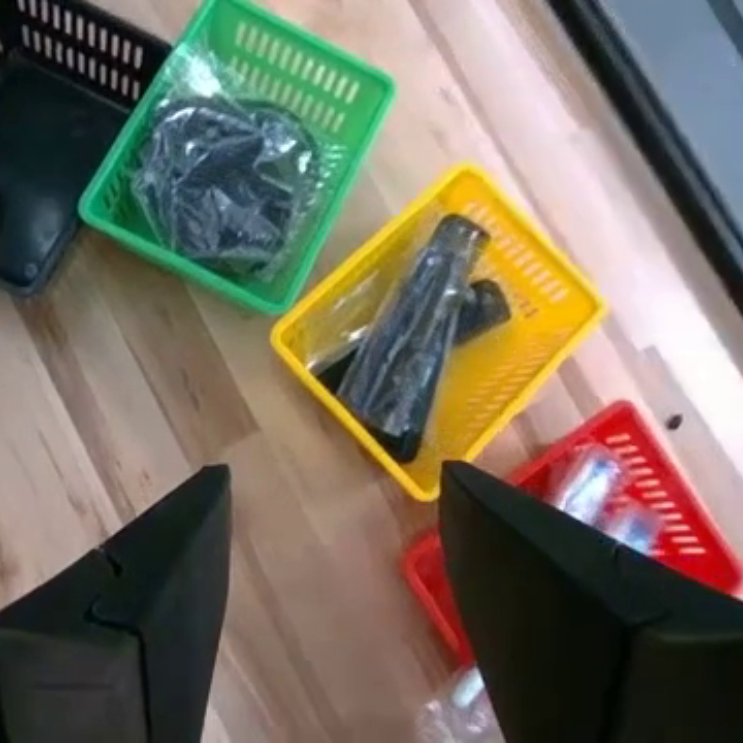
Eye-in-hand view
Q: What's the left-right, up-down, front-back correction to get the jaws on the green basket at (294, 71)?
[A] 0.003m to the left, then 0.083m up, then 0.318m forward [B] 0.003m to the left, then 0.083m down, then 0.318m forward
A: [A] 0.003m to the left, then 0.083m up, then 0.318m forward
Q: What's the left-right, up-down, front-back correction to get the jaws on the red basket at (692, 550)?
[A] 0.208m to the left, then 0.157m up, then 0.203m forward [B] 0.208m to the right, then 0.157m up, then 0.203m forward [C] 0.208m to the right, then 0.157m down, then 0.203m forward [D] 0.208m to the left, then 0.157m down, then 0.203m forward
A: [C] 0.208m to the right, then 0.157m down, then 0.203m forward
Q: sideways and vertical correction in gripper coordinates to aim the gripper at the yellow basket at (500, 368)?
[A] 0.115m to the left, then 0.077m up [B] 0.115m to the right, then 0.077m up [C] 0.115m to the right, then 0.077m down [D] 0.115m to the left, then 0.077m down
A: [C] 0.115m to the right, then 0.077m down
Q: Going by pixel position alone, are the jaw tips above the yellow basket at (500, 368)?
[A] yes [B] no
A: [B] no
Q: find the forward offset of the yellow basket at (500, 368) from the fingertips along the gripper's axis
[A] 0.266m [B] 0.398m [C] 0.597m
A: [A] 0.266m
